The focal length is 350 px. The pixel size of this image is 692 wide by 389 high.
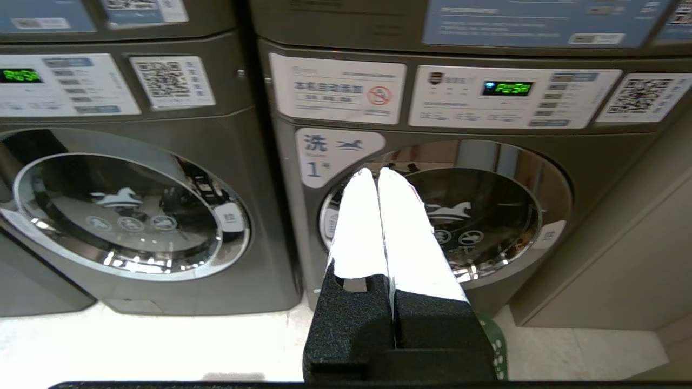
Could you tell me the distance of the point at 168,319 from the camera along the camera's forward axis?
47.91 inches

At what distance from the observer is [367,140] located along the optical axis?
585mm

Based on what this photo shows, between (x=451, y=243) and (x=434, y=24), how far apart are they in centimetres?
52.3

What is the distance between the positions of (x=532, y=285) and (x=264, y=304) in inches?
33.94

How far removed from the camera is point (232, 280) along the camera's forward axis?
3.358 feet

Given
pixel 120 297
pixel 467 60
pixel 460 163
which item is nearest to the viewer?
pixel 467 60

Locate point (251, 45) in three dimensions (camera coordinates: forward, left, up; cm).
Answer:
(53.4, 14.5, 22.8)

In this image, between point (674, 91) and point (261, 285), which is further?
point (261, 285)

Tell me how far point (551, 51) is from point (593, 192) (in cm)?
37.4

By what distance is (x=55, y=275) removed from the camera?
1064 millimetres

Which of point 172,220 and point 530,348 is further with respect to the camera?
point 530,348

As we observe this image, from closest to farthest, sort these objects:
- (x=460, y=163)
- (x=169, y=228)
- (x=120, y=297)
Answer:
(x=460, y=163) < (x=169, y=228) < (x=120, y=297)

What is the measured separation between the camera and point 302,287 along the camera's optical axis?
1.23 meters

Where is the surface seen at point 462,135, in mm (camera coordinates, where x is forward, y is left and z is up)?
(566, -185, 96)

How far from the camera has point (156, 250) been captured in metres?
0.89

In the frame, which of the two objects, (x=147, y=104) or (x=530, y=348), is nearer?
(x=147, y=104)

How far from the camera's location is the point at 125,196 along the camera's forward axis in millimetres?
743

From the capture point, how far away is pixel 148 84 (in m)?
0.53

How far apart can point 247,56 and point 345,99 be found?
6.54 inches

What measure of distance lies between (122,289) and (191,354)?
12.21 inches

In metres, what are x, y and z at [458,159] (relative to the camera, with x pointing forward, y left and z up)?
(0.610, -0.193, 0.062)

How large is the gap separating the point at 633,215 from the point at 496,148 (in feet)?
1.35

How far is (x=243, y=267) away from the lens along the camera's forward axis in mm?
965
